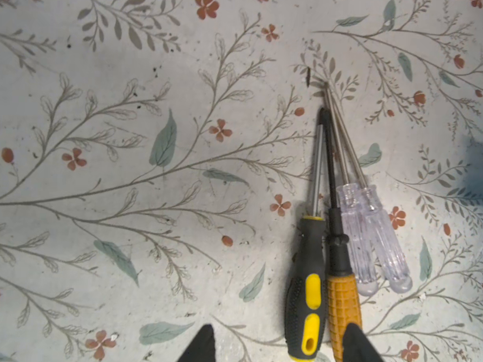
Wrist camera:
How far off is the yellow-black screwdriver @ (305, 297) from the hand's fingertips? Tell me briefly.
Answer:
Close to 0.074 m.
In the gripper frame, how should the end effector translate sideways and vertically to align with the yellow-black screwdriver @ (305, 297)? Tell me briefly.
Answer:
You'd move 0.018 m to the right and 0.043 m down.
